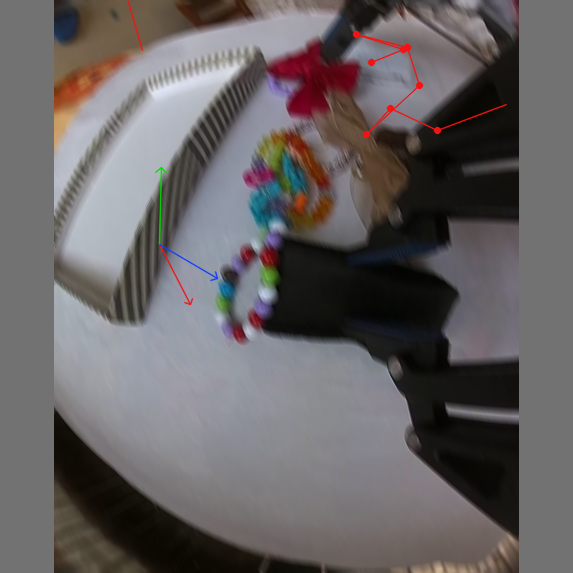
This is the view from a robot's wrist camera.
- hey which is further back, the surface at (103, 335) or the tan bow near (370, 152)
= surface at (103, 335)
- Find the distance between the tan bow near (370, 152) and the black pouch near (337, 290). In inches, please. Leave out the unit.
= 3.6
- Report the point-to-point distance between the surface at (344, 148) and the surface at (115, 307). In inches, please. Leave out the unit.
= 7.8
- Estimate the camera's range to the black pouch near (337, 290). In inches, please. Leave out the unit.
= 4.7
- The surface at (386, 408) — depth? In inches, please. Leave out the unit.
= 4.8
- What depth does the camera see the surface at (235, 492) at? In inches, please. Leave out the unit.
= 4.9
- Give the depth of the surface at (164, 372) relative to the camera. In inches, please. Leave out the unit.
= 6.1
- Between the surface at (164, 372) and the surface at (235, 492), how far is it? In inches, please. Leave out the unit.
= 4.1
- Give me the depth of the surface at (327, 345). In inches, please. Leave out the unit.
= 5.4
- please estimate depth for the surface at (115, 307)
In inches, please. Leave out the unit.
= 5.5
